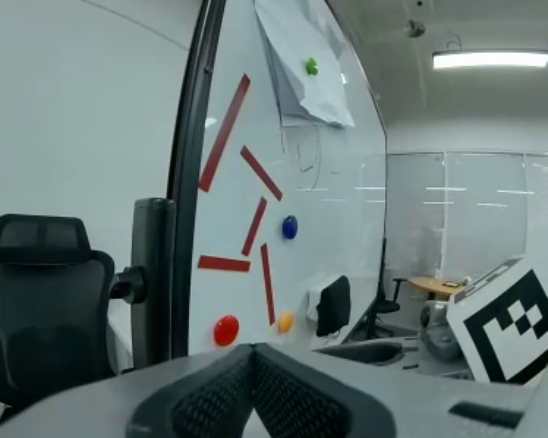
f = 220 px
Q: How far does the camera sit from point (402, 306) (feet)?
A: 7.9 feet
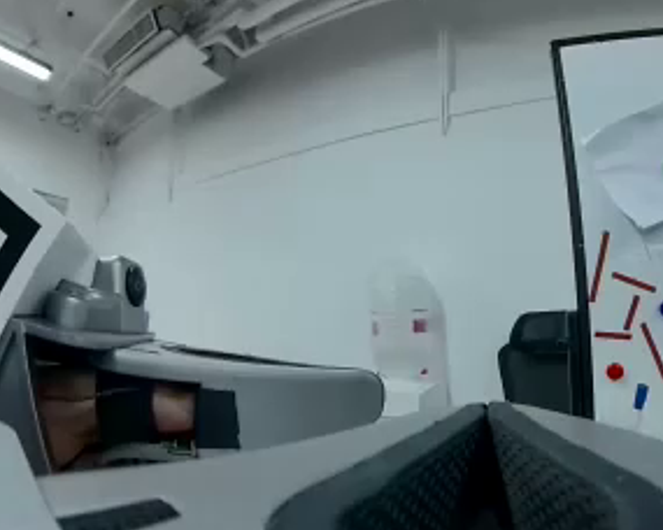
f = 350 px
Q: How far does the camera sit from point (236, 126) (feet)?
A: 9.4 feet
